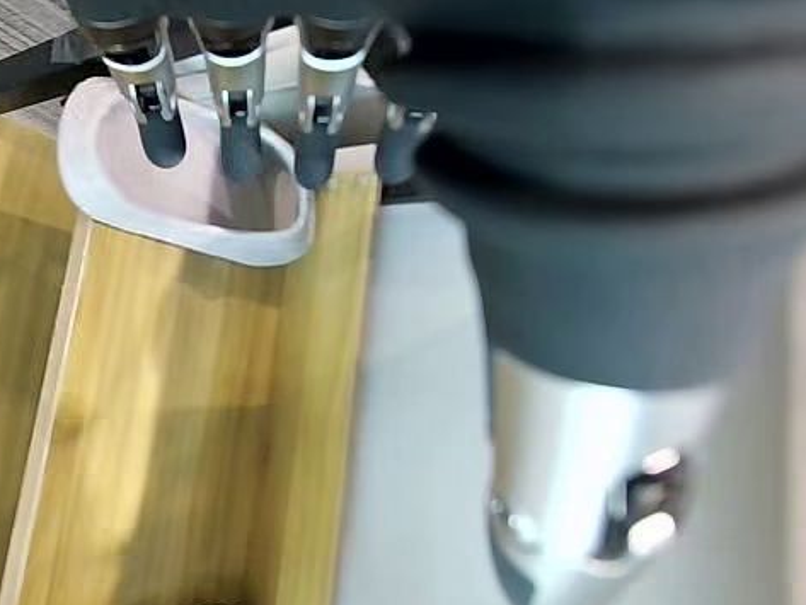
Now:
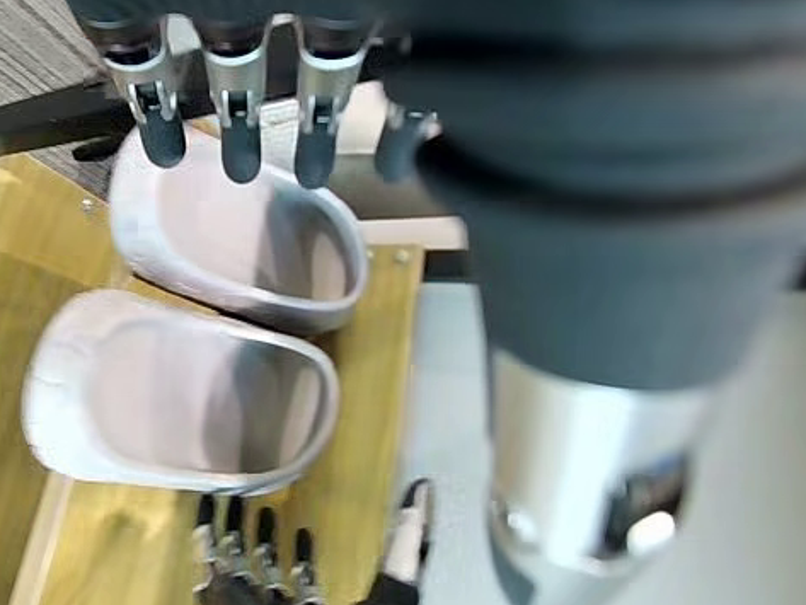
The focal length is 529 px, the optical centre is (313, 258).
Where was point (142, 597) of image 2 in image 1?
[139, 493]
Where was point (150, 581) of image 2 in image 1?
[146, 480]
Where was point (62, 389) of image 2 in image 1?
moved
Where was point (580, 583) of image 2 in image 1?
on the gripper
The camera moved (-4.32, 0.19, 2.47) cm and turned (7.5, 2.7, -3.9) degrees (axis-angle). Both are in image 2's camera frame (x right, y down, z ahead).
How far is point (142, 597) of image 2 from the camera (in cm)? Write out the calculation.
In image 1: (139, 493)
Lens distortion: small
Corrected for the turn = (139, 493) rotated by (-7.5, -2.7, 3.9) degrees = (78, 572)
Shift in x = 78 - 142 = -64 px
Pixels from centre = 78 - 313 = -235 px
Depth = (focal length * move right - pixels from centre * move ahead) / shift = (529 * (-4.32) - (-235) * 2.47) / (-64) = (-2285.28 - (-580.45)) / (-64) = -1704.83 / (-64) = 26.6 cm
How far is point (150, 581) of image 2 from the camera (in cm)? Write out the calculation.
In image 1: (146, 480)
Lens distortion: small
Corrected for the turn = (146, 480) rotated by (-7.5, -2.7, 3.9) degrees = (87, 557)
Shift in x = 87 - 150 = -63 px
Pixels from centre = 87 - 313 = -226 px
Depth = (focal length * move right - pixels from centre * move ahead) / shift = (529 * (-4.32) - (-226) * 2.47) / (-63) = (-2285.28 - (-558.22)) / (-63) = -1727.06 / (-63) = 27.4 cm
